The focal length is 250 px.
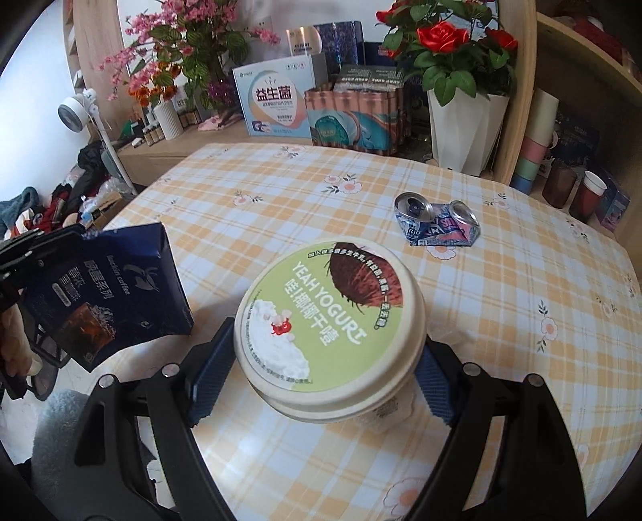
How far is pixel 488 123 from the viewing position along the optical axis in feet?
1.063

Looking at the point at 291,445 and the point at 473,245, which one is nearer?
the point at 291,445

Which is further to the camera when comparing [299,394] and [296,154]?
[296,154]

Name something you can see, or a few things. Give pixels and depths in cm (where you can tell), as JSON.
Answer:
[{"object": "yogurt tub", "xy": [329, 328], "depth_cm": 9.0}, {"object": "dark blue Luckin coffee bag", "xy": [108, 296]}, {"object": "crushed drink can", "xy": [435, 223], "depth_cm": 29.7}]

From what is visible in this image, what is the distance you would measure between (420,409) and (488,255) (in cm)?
20.8

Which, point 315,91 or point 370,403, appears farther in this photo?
point 315,91

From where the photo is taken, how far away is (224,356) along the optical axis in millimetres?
93

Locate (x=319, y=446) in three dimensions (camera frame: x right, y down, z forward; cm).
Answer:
(-0.2, 15.4, 15.7)

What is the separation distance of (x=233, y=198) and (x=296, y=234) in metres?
0.159

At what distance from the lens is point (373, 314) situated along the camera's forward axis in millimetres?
88

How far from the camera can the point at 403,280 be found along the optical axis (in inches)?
3.70

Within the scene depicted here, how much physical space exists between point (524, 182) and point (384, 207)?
1.089ft

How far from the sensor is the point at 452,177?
1.261ft

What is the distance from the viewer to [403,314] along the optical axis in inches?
3.32

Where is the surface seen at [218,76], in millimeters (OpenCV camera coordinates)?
(-420, -734, 743)

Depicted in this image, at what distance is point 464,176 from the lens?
0.389 metres

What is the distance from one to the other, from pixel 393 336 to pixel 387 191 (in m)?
0.323

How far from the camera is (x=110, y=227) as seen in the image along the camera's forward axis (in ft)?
1.370
